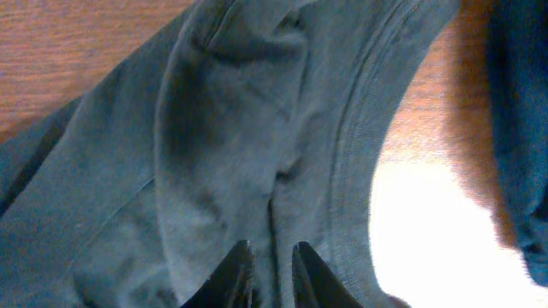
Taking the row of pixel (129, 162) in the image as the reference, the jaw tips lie below it.
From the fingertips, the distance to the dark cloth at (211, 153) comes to 3.0 inches.
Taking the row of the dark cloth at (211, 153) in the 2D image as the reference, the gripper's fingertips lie below it.
